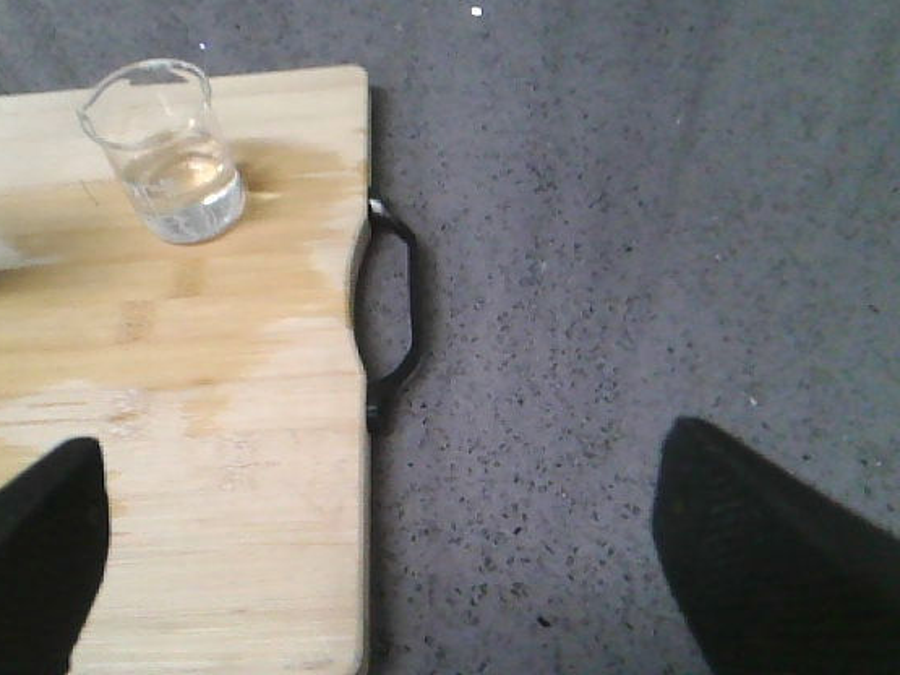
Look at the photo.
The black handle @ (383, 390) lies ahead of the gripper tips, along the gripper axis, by 5.9 inches.
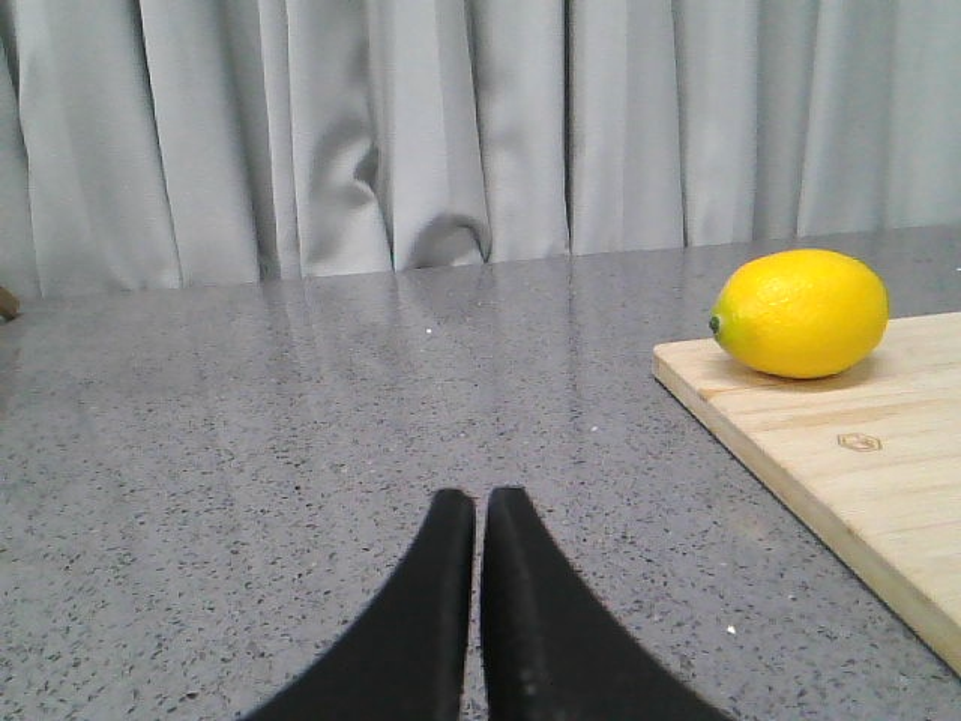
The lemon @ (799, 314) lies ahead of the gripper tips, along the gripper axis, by 8.8 inches.
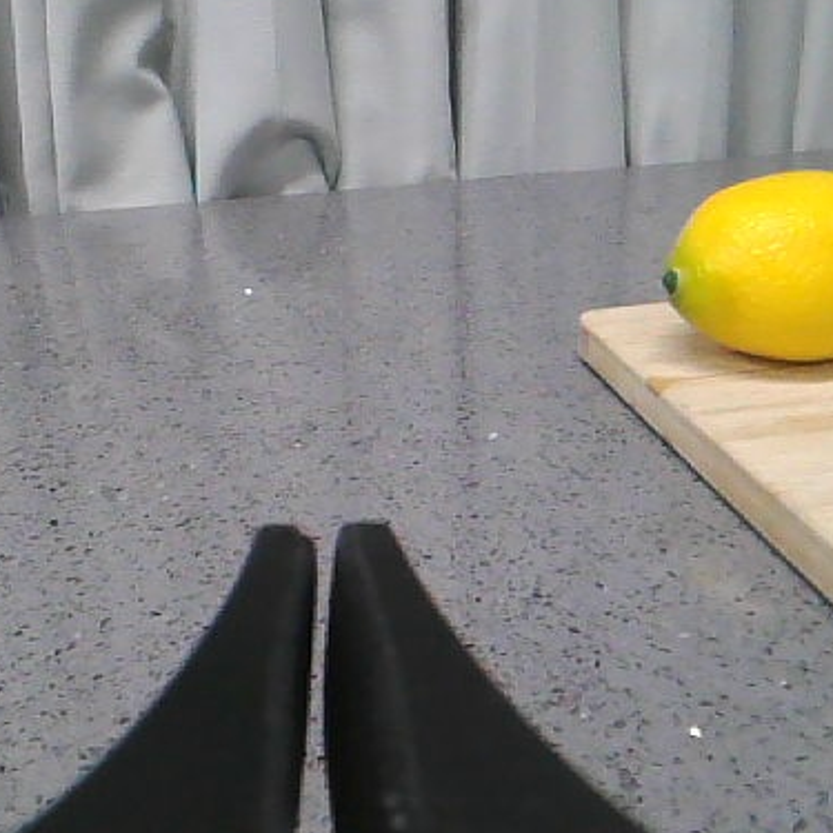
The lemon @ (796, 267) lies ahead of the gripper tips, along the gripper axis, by 8.8 inches.
